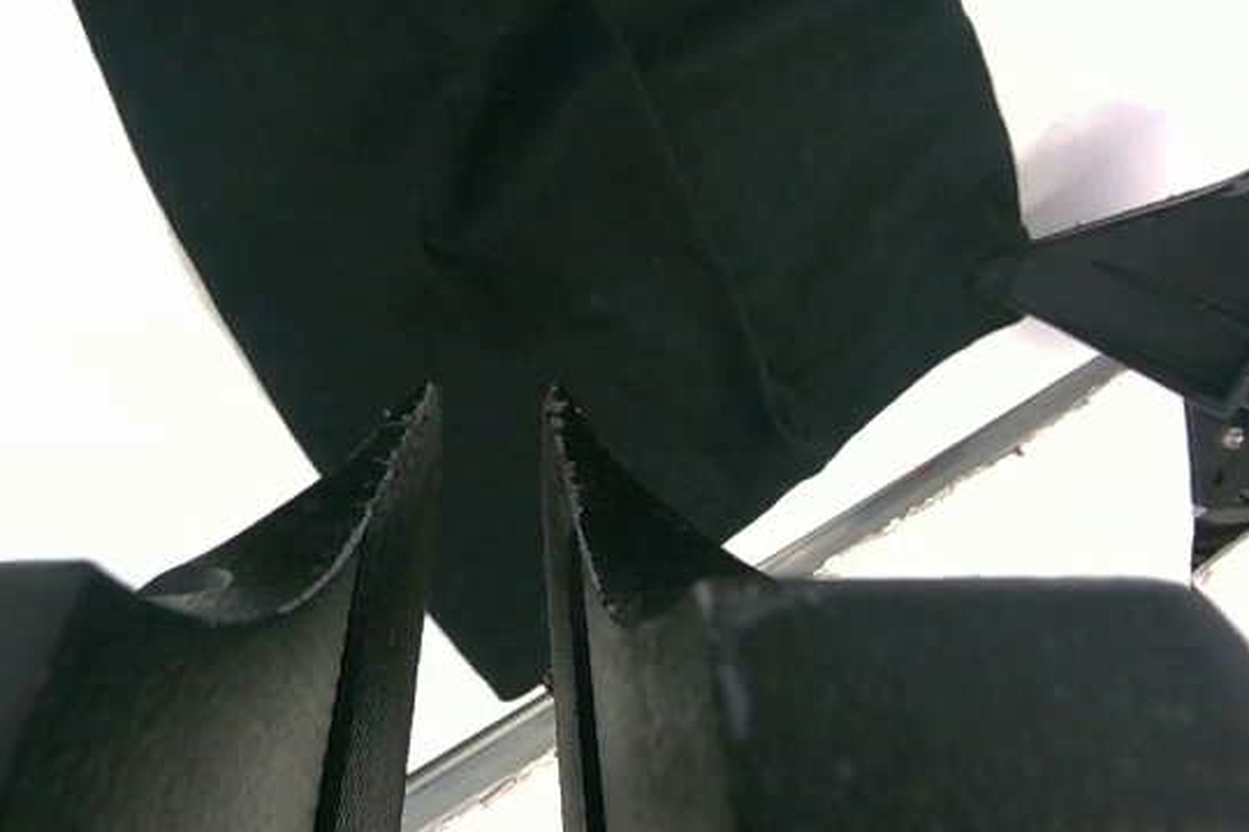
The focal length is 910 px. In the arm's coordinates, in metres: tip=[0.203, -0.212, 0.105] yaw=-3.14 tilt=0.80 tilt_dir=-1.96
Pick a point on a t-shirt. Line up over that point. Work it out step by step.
T-shirt: pixel (587, 86)
Where the gripper would land: (359, 356)
Offset right in the picture ≈ 0.061 m
Offset up in the picture ≈ 0.071 m
Picture right, in the arm's axes = (cos(yaw), sin(yaw)) = (cos(-3.14), sin(-3.14)) = (-1.000, -0.002)
Picture up, in the arm's axes = (-sin(yaw), cos(yaw)) = (0.002, -1.000)
Move = offset right × picture right + offset up × picture up = 0.061 × (-1.000, -0.002) + 0.071 × (0.002, -1.000) = (-0.061, -0.071) m
New position = tip + move = (0.203, -0.212) + (-0.061, -0.071) = (0.142, -0.283) m
Distance to move = √((-0.061)² + (-0.071)²) = 0.094 m
Lined up already (within 0.02 m)? 0.094 ≥ 0.02, so no
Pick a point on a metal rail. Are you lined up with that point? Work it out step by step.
Metal rail: pixel (935, 480)
Where the gripper would land: (359, 356)
Offset right in the picture ≈ 0.213 m
Offset up in the picture ≈ -0.060 m
Picture right, in the arm's axes = (cos(yaw), sin(yaw)) = (cos(-3.14), sin(-3.14)) = (-1.000, -0.002)
Picture up, in the arm's axes = (-sin(yaw), cos(yaw)) = (0.002, -1.000)
Move = offset right × picture right + offset up × picture up = 0.213 × (-1.000, -0.002) + (-0.060) × (0.002, -1.000) = (-0.213, 0.060) m
New position = tip + move = (0.203, -0.212) + (-0.213, 0.060) = (-0.010, -0.152) m
Distance to move = √((-0.213)² + 0.060²) = 0.221 m
Lined up (within 0.02 m)? 0.221 ≥ 0.02, so no
